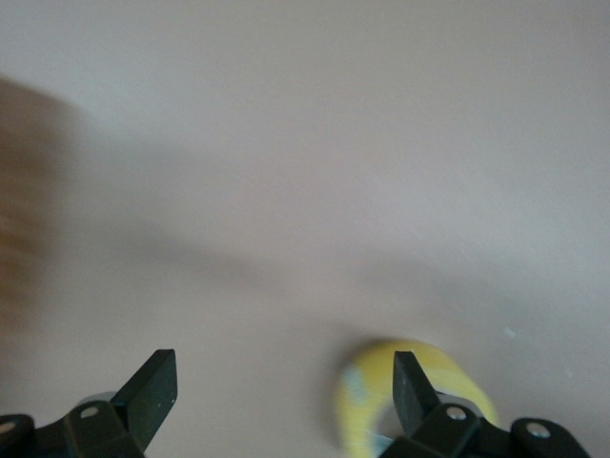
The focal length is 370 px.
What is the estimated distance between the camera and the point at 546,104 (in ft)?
0.945

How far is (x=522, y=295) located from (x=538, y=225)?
0.192 ft

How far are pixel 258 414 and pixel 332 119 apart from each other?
0.812ft

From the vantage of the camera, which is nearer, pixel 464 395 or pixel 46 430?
pixel 46 430

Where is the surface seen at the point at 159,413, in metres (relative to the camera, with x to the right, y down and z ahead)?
(-0.054, 0.066, 0.134)

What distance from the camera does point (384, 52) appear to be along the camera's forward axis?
28.0cm

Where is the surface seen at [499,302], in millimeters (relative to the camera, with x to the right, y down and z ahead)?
(159, 58, 304)

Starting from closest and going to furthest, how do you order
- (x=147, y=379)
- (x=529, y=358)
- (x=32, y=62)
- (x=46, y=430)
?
(x=46, y=430)
(x=147, y=379)
(x=32, y=62)
(x=529, y=358)

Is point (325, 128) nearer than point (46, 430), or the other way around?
point (46, 430)

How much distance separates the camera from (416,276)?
0.982 ft

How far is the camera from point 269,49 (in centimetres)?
27.7

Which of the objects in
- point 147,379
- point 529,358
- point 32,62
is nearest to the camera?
point 147,379

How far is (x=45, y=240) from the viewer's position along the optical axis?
283 millimetres

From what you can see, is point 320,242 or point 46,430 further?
point 320,242

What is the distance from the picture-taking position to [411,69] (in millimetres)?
282

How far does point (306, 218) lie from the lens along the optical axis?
0.956 feet

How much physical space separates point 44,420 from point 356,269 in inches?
11.22

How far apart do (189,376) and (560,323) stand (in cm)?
31.4

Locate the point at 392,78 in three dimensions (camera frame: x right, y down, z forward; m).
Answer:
(0.065, -0.118, 0.282)

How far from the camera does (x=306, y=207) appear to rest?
0.290 m

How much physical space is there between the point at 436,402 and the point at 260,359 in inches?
8.27

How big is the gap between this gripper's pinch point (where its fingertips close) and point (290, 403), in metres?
0.164

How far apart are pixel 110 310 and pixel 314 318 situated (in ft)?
0.537

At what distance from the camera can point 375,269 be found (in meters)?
0.298

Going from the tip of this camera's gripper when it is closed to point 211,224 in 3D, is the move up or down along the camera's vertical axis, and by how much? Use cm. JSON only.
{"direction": "up", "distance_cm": 6.9}

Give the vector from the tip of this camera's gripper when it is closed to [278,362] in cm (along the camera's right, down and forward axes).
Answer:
(-1.4, 4.4, 13.9)

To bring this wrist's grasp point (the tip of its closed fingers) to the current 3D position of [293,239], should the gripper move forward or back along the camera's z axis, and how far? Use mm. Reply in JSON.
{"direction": "forward", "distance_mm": 129}
